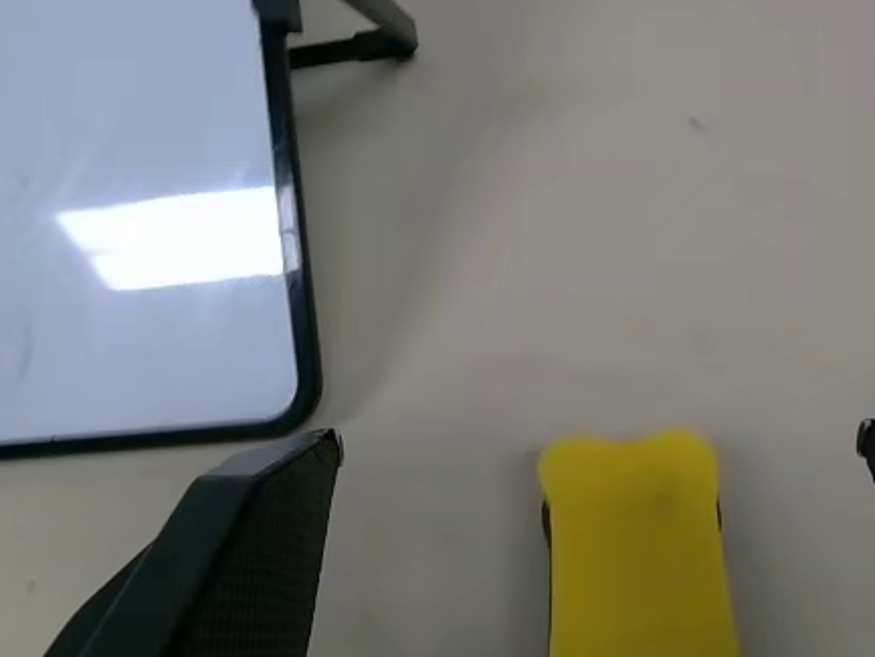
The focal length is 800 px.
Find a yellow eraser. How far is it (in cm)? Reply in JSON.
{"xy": [647, 615], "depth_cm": 14.4}
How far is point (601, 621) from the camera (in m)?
0.14
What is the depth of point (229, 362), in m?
0.18
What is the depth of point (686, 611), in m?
0.14
